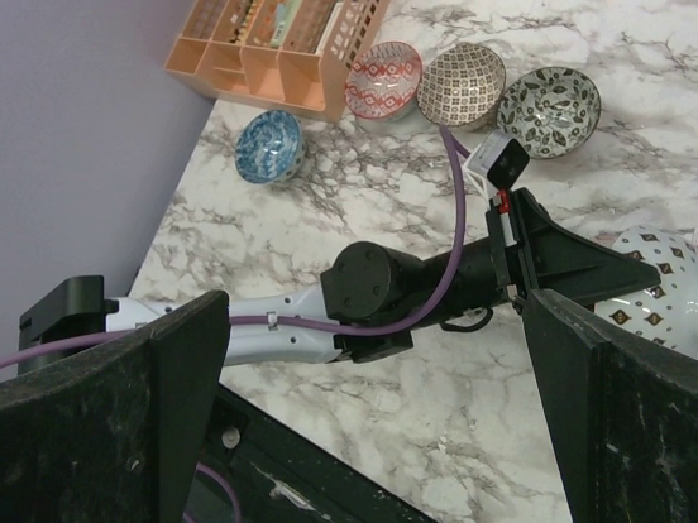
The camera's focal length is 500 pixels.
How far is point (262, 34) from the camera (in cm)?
81.0
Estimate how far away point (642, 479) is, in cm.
7.9
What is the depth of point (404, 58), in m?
0.70
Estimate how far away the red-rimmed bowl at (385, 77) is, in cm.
70.1
